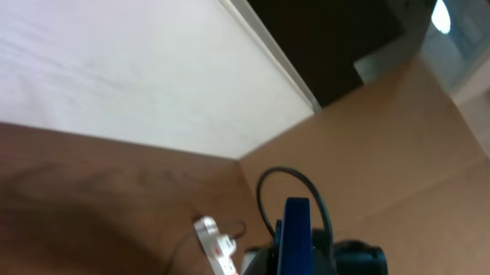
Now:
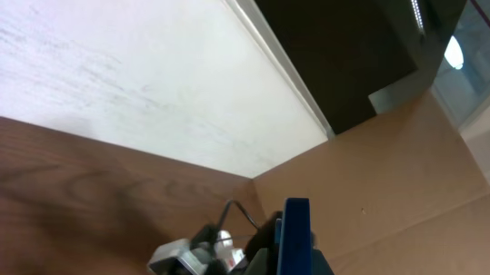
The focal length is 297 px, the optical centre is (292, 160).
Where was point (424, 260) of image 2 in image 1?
[418, 232]
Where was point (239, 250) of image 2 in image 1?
[225, 237]
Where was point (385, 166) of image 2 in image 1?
[375, 137]
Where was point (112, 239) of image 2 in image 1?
[75, 239]
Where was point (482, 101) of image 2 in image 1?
[471, 64]
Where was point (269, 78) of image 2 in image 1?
[240, 46]
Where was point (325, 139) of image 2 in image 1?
[311, 112]
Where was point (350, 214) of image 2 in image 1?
[341, 190]
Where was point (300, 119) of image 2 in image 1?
[281, 92]
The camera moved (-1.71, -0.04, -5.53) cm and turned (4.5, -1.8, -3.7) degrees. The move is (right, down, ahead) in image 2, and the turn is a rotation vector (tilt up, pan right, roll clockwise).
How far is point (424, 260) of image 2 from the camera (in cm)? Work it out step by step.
In image 1: (418, 232)
Lens distortion: small
Without the rotation = (418, 232) rotated by (-4.5, 1.8, 3.7) degrees = (426, 267)
Shift in y = 267 − 260 = 7 px, too small to triangulate
Estimated depth ≈ 95.7 cm
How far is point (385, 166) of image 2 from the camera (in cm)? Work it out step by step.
In image 1: (375, 137)
Lens distortion: small
Without the rotation = (375, 137) rotated by (-4.5, 1.8, 3.7) degrees = (386, 166)
Shift in x = 386 − 385 = 1 px, too small to triangulate
Estimated depth ≈ 104.5 cm
